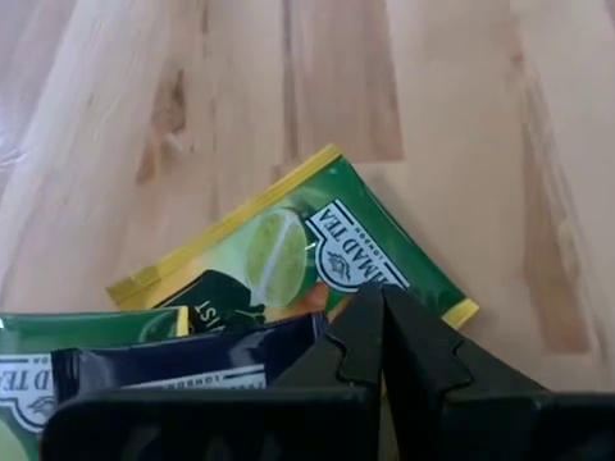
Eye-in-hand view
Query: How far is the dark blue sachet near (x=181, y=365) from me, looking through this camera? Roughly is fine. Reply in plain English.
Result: In camera coordinates, the dark blue sachet near (x=181, y=365) has a depth of 9 centimetres.
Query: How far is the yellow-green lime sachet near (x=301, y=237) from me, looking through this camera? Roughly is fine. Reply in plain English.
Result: In camera coordinates, the yellow-green lime sachet near (x=301, y=237) has a depth of 11 centimetres.
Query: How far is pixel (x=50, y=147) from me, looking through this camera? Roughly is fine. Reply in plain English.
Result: In camera coordinates, pixel (x=50, y=147) has a depth of 14 centimetres.
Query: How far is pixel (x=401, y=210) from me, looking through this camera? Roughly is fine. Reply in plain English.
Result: In camera coordinates, pixel (x=401, y=210) has a depth of 11 centimetres.
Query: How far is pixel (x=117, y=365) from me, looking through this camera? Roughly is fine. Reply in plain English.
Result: In camera coordinates, pixel (x=117, y=365) has a depth of 9 centimetres.
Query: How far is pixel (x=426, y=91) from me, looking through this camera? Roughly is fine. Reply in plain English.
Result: In camera coordinates, pixel (x=426, y=91) has a depth of 13 centimetres.
